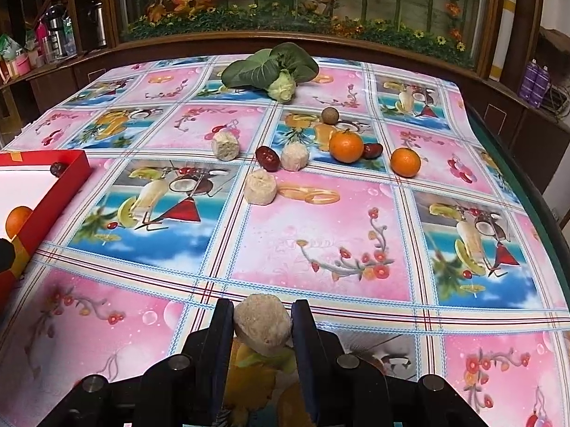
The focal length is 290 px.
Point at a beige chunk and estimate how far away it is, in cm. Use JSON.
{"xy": [261, 317], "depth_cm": 11.5}
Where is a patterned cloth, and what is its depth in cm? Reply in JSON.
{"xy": [430, 271], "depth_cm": 18.7}
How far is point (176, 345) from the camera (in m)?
0.154
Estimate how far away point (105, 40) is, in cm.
110.8
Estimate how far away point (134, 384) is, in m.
0.068
